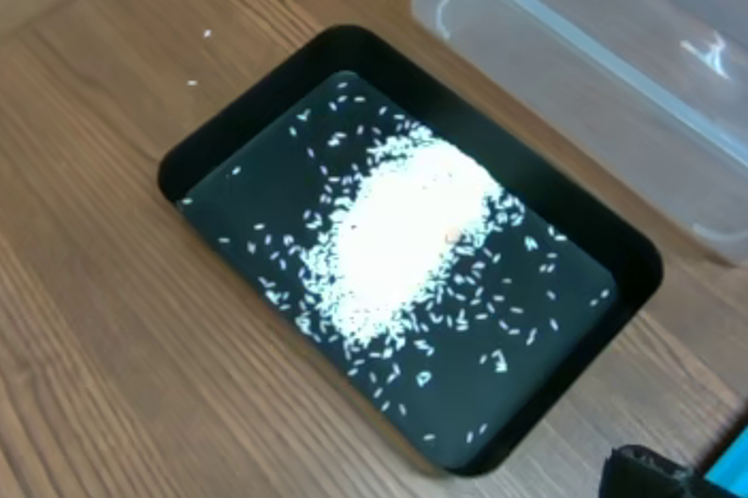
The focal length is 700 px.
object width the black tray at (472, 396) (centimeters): 18.5
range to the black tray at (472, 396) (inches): 16.0
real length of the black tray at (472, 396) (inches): 10.7
